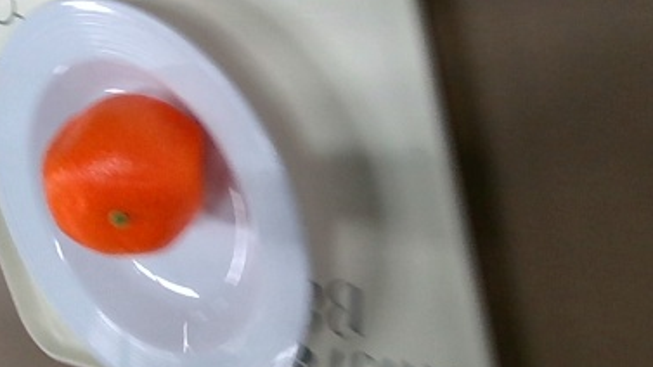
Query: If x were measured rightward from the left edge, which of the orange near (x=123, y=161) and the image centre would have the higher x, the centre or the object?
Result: the centre
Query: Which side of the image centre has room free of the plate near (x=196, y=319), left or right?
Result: right
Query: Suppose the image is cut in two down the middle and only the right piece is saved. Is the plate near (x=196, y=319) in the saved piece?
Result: no
